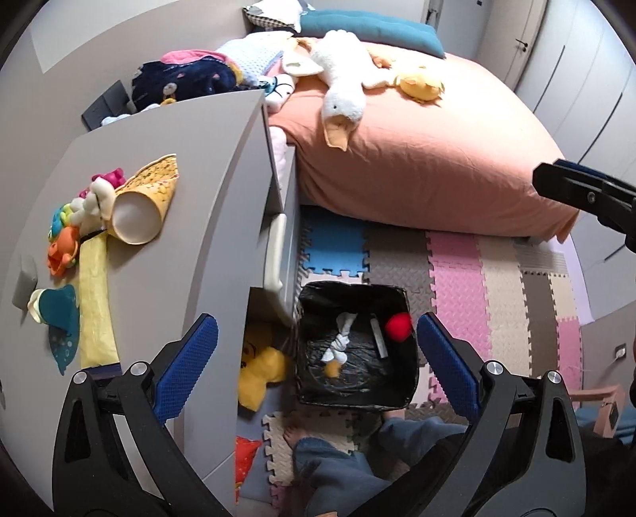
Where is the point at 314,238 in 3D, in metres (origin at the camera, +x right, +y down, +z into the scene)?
(-0.019, -0.066, 1.048)

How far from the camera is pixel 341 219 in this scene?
3.557ft

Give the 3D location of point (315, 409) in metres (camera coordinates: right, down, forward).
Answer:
(-0.014, 0.541, 0.731)

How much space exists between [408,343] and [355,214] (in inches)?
21.02

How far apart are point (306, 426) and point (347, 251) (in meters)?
0.713

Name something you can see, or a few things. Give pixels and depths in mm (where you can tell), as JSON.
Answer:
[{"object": "yellow bag", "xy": [95, 302]}, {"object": "red heart-shaped plush", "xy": [398, 326], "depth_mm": 744}, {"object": "yellow cone cup", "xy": [143, 211], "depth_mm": 168}, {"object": "black liner", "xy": [354, 289], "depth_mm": 736}, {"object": "yellow plush", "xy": [258, 366], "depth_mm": 733}, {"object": "white knotted scrap", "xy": [342, 342], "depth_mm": 814}]

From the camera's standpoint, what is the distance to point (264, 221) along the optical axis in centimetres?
57.1

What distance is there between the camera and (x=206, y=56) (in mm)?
431

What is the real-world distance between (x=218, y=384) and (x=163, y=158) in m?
0.245

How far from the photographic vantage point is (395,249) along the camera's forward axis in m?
1.021

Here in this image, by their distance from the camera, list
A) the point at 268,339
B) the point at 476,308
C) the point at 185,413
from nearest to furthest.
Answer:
the point at 185,413 < the point at 268,339 < the point at 476,308

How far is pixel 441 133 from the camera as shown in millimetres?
724

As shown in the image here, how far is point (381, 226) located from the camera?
1069 mm

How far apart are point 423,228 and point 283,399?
2.975 feet

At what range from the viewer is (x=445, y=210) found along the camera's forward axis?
90.4cm

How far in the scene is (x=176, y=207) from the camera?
203 mm

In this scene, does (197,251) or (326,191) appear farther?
(326,191)

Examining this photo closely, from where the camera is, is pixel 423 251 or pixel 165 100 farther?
pixel 423 251
